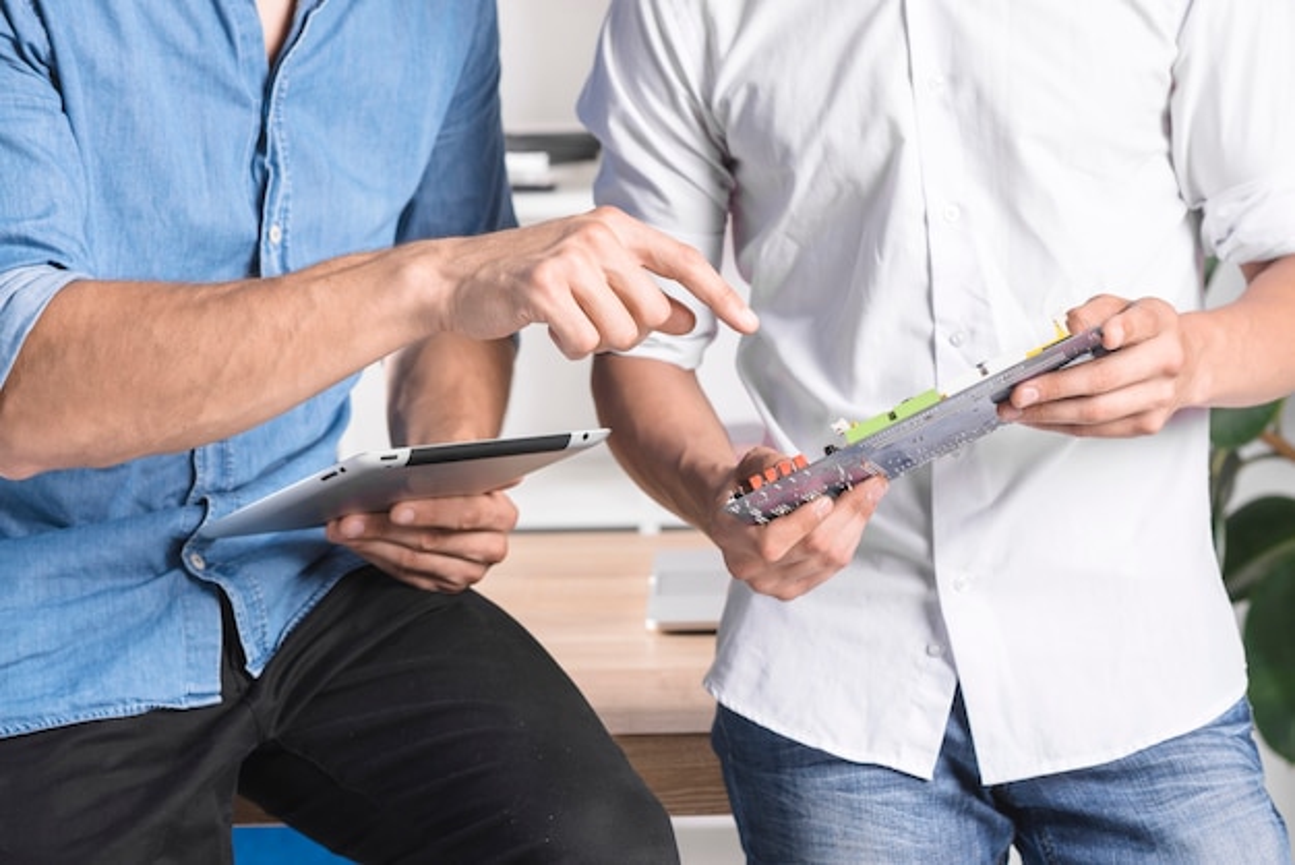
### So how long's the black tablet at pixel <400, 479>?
0.24 meters

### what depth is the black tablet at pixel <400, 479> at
1.66 meters

